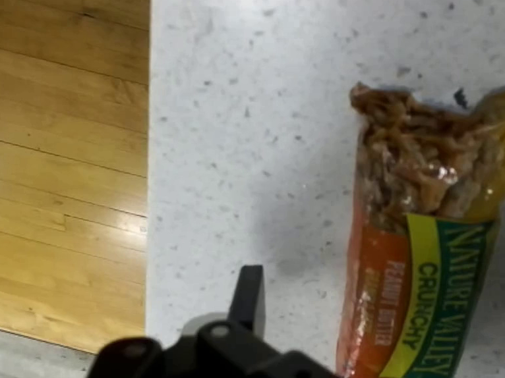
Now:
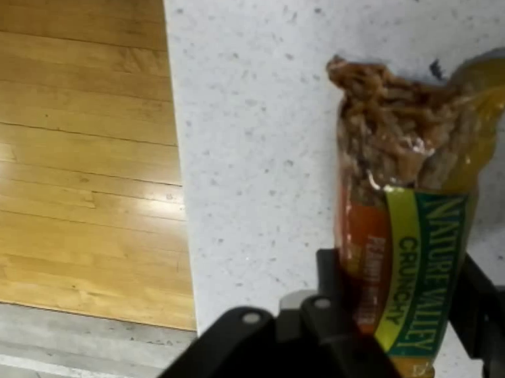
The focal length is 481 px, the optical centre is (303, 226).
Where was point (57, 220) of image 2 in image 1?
[23, 240]
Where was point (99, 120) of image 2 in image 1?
[82, 145]
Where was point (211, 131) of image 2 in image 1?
[179, 227]
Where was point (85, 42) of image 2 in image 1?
[79, 69]
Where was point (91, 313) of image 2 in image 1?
[44, 338]
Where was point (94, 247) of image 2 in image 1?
[58, 271]
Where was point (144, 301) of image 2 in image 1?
[102, 332]
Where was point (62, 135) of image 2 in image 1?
[41, 156]
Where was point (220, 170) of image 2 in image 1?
[184, 264]
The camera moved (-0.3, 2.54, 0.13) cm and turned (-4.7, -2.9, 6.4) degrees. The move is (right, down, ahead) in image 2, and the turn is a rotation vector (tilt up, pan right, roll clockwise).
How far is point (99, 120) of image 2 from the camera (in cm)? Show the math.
Match in image 1: (82, 145)
Lens distortion: small
Corrected for the turn = (82, 145) rotated by (4.7, 2.9, -6.4) degrees = (98, 130)
Disparity in y = 130 - 120 = 10 px
Pixels from centre = 130 - 226 = -96 px
Depth = (focal length * move down - pixels from centre * move ahead) / disparity = (481 * 2.54 - (-96) * 0.13) / 10 = (1221.74 - (-12.48)) / 10 = 1234.22 / 10 = 123.4 cm
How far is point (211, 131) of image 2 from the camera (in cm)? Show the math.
Match in image 1: (179, 227)
Lens distortion: small
Corrected for the turn = (179, 227) rotated by (4.7, 2.9, -6.4) degrees = (203, 200)
Disparity in y = 200 - 131 = 69 px
Pixels from centre = 200 - 226 = -26 px
Depth = (focal length * move down - pixels from centre * move ahead) / disparity = (481 * 2.54 - (-26) * 0.13) / 69 = (1221.74 - (-3.38)) / 69 = 1225.12 / 69 = 17.8 cm
